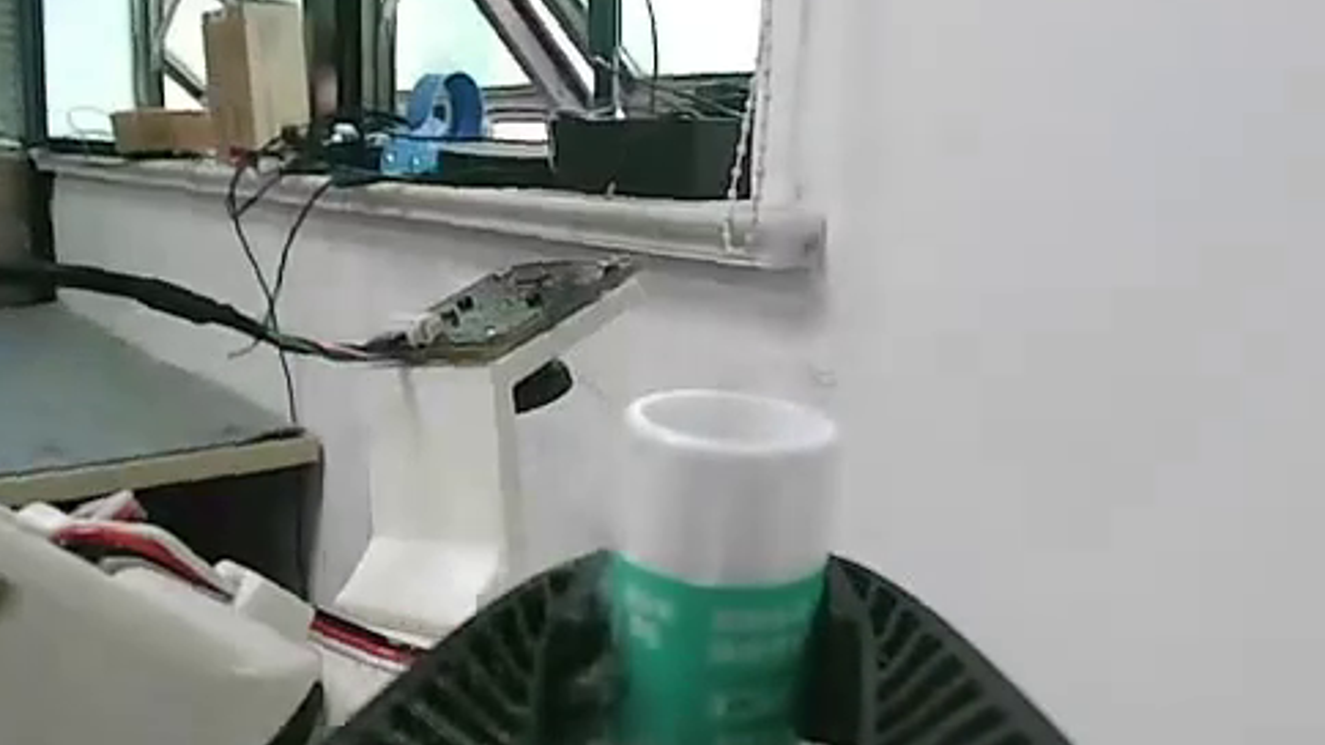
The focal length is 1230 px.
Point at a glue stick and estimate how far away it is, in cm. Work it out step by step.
Location: (704, 716)
Edges: (619, 685), (799, 704)
Size in pixels = √((799 - 619)² + (704 - 685)²) = 181 px
Real size ≈ 1.7 cm
Depth = focal length × real size / size in pixels = 1230 × 1.7 / 181 = 11.6 cm
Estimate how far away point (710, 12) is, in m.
0.923
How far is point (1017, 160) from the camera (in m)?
0.578
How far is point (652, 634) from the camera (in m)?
0.114
